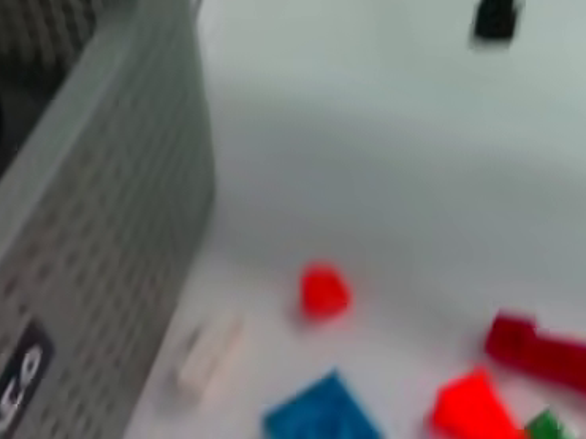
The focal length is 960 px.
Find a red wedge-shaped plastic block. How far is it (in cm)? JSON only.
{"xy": [583, 366], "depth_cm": 35.6}
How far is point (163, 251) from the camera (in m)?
0.337
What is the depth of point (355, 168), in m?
0.429
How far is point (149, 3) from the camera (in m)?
0.281
